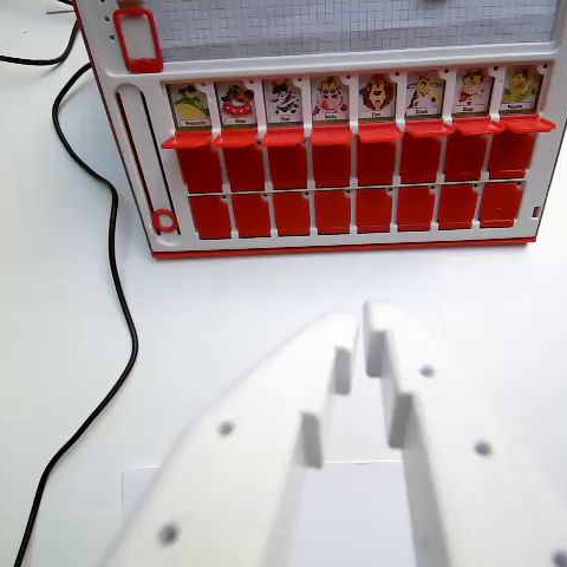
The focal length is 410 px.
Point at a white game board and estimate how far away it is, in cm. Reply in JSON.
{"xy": [350, 240], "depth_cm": 32.5}
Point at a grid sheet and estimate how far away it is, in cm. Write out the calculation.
Pixel: (350, 24)
Edges: (160, 30), (553, 30)
Span in the image = 553 − 160 = 393 px
Physical span ≈ 23.7 cm
Depth = focal length × physical span / span in the image = 410 × 23.7 / 393 = 24.7 cm
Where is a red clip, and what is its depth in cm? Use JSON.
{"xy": [139, 38], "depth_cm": 24.4}
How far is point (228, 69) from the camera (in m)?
0.256
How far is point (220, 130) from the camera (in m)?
0.279
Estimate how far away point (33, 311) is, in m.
0.324
